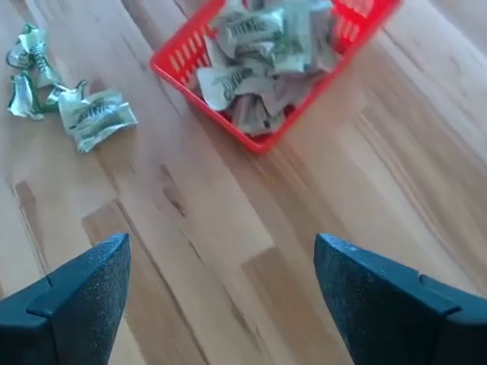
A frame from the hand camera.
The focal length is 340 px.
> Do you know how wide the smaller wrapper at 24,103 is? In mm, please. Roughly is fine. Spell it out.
Twenty-seven millimetres
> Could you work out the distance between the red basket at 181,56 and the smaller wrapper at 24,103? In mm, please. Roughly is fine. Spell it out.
One hundred sixty-four millimetres
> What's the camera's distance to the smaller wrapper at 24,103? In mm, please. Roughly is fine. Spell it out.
Three hundred twenty-four millimetres
